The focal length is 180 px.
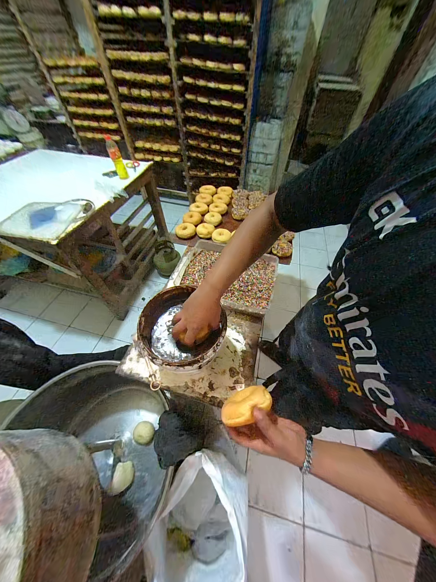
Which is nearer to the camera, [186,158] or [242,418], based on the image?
[242,418]

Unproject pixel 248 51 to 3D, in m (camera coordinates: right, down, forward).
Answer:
(0.230, -1.830, 1.403)

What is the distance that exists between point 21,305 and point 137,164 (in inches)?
70.89

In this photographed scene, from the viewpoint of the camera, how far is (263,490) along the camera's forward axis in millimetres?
1010

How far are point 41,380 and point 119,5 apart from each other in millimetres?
2802

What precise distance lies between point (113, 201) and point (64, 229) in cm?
33.8

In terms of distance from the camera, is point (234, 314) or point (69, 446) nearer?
point (69, 446)

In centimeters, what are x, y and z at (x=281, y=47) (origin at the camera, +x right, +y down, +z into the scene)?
(52.1, -198.0, 149.6)

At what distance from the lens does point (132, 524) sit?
61.9cm

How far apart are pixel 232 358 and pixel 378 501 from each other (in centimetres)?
37.3

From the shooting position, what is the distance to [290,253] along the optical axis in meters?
0.83

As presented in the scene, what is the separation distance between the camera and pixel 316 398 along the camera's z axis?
0.49 metres

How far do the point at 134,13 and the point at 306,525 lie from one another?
12.614 feet

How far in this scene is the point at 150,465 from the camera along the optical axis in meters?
0.74

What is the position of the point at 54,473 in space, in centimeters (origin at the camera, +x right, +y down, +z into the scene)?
(-29.7, 33.1, 33.4)

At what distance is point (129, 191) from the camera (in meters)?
1.52

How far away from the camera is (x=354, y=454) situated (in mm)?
312

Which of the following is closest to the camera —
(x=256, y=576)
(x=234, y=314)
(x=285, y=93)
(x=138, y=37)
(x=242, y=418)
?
(x=242, y=418)

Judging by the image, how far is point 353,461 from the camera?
0.998 ft

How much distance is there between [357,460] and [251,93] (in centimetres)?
246.2

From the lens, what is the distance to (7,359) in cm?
69.7

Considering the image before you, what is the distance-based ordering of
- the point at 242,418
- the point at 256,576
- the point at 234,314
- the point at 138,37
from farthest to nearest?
the point at 138,37, the point at 256,576, the point at 234,314, the point at 242,418

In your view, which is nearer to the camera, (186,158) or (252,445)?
(252,445)
